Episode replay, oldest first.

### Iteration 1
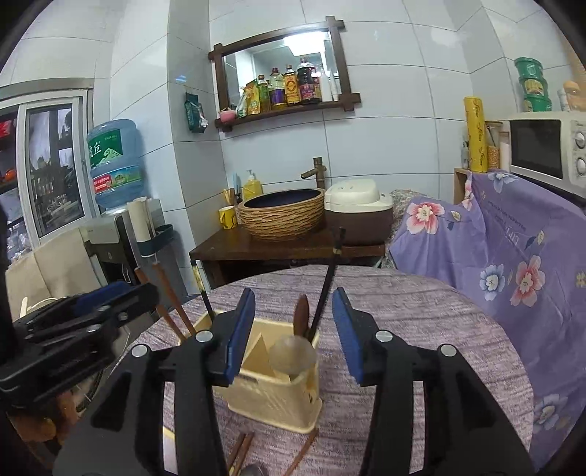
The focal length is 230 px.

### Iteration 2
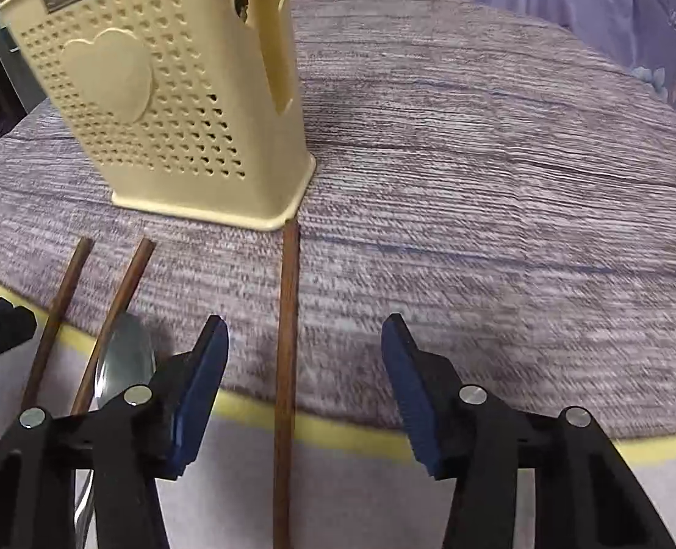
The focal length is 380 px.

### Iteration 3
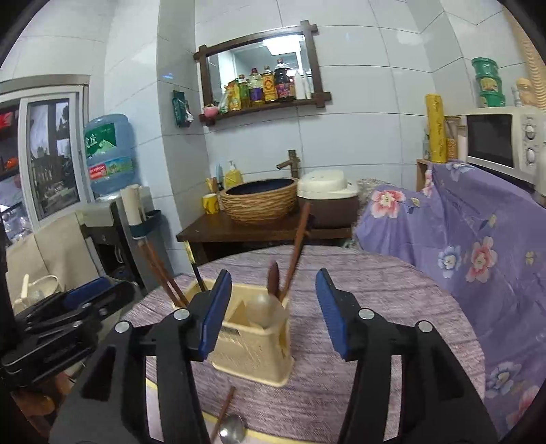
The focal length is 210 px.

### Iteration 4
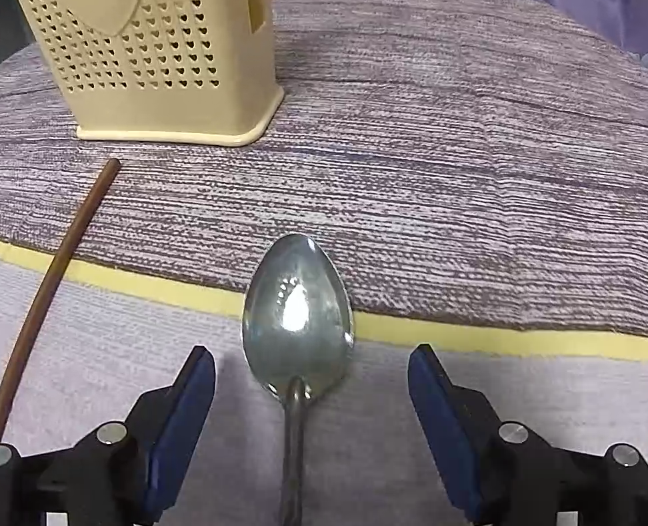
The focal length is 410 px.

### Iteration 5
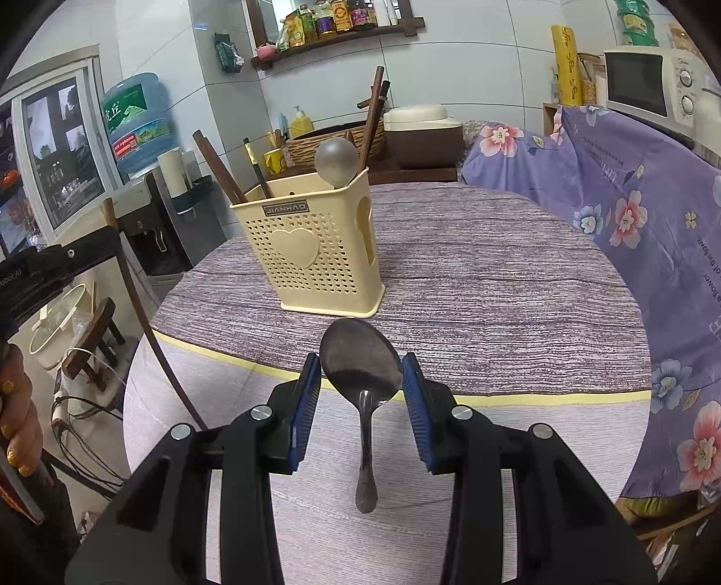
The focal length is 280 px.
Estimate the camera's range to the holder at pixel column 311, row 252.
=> Around 10.9 in.
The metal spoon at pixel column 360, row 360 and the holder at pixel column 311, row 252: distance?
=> Around 6.8 in.
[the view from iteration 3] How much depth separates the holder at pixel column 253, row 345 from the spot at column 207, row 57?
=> Around 30.9 in.
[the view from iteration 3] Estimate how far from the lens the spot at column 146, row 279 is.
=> Around 35.2 in.
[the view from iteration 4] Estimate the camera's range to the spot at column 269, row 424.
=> Around 4.8 in.
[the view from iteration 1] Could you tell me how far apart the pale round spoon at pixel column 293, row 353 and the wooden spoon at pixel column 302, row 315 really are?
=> Around 2.3 in.
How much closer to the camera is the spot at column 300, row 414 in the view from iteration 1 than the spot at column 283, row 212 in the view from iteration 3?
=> 27.7 in.
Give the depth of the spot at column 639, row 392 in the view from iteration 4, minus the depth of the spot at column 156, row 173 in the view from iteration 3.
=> -31.5 in.
